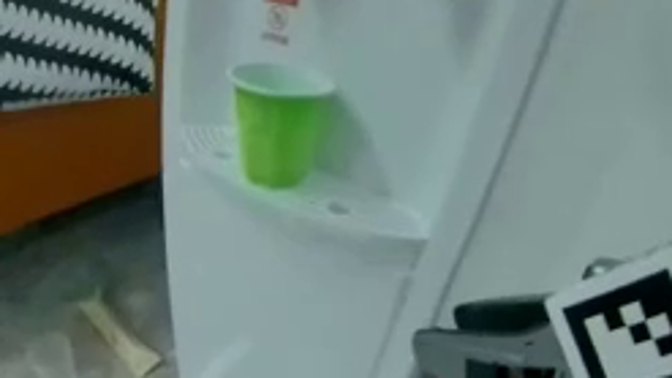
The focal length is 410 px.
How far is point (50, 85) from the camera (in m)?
0.47
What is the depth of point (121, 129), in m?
0.65
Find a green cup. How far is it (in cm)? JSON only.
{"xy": [284, 123], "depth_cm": 26.1}
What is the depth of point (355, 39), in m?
0.28
